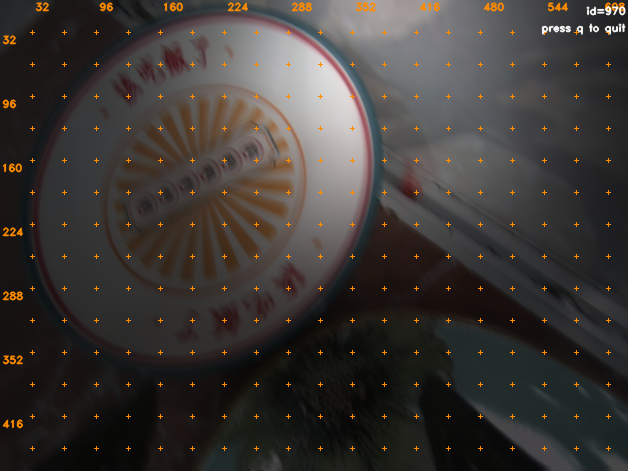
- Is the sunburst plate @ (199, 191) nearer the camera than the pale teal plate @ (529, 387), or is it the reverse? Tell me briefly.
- The pale teal plate, by the look of it.
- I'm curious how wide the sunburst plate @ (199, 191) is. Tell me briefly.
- Approximately 200 mm.
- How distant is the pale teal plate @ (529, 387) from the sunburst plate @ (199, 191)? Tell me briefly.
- About 180 mm.
